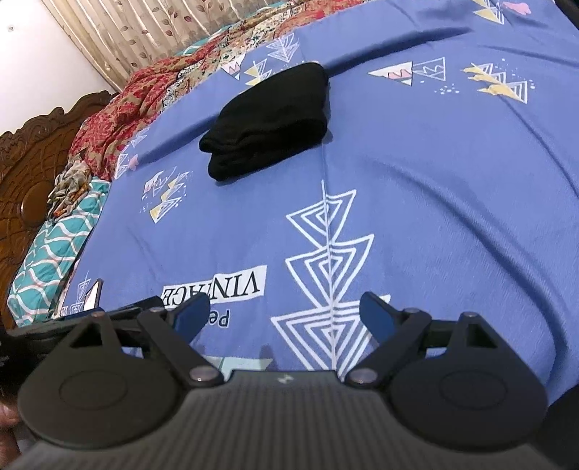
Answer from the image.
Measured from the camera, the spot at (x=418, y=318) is 0.077 m away.
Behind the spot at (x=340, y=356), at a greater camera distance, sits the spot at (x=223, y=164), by 0.194 m.
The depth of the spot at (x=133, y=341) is 0.073 m.
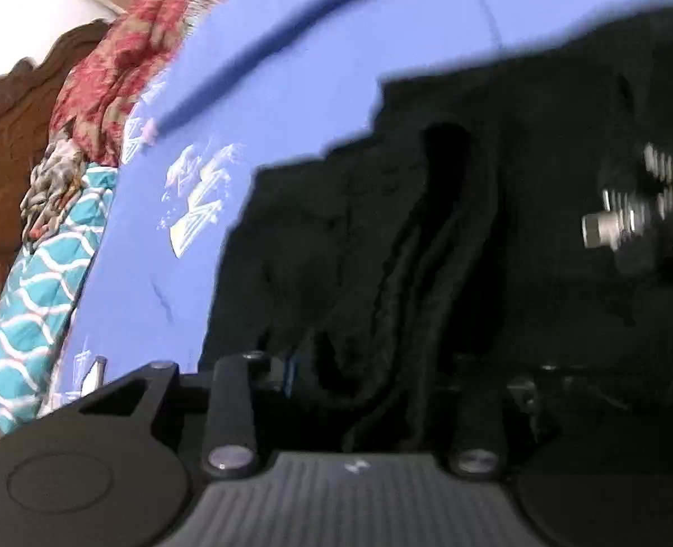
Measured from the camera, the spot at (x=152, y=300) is 0.431 m away.
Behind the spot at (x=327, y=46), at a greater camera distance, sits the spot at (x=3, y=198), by 0.314 m.
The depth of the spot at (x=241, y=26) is 0.536 m.
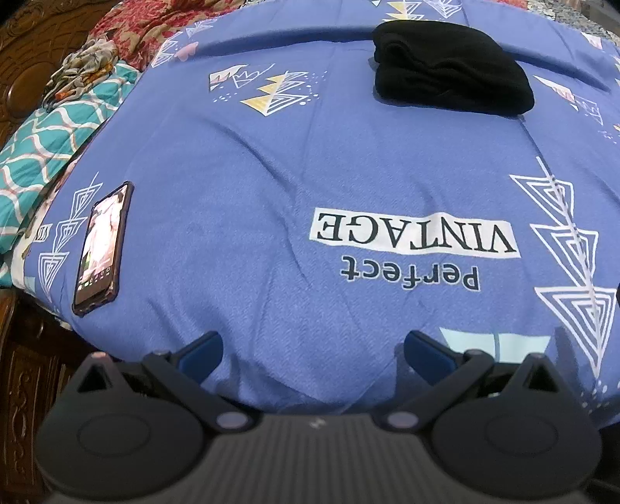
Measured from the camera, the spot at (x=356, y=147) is 0.256 m away.
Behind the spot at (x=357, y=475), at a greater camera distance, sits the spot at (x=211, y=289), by 0.160 m.
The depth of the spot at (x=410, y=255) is 0.192 m.
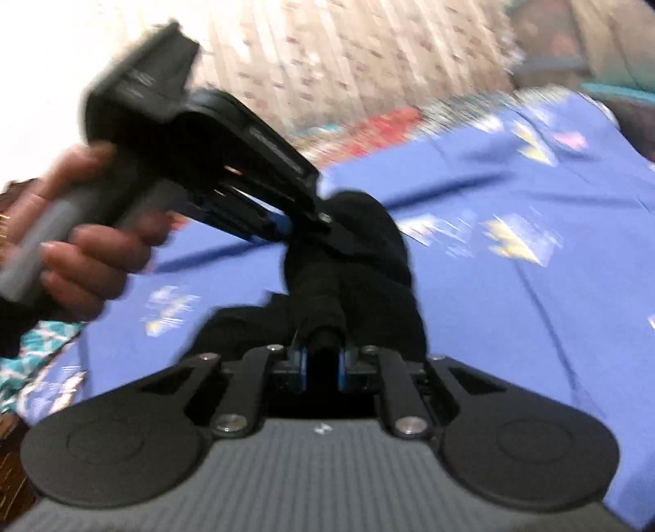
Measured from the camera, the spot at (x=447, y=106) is 0.725 m away.
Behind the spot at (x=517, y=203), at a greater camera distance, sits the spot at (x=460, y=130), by 0.175 m.
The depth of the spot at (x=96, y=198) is 0.117 m.
